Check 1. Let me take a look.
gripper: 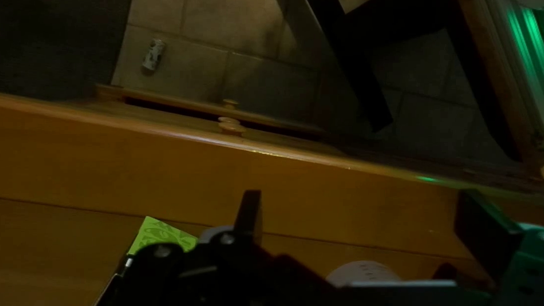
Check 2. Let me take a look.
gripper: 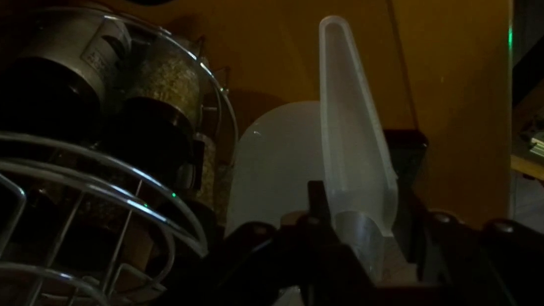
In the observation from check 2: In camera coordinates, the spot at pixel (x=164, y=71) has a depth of 0.21 m.
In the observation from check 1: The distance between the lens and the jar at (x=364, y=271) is 0.36 m.
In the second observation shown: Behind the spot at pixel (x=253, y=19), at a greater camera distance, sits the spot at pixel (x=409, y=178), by 0.07 m.
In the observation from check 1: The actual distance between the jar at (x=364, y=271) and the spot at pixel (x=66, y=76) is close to 1.11 m.
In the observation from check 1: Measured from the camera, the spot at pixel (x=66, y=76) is 1.14 m away.
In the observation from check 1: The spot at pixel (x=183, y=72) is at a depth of 1.18 m.
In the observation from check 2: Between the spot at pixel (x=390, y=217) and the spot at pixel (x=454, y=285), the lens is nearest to the spot at pixel (x=454, y=285).
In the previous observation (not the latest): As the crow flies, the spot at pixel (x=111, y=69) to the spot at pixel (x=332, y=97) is 0.71 m.
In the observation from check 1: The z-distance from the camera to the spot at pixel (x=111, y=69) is 1.15 m.
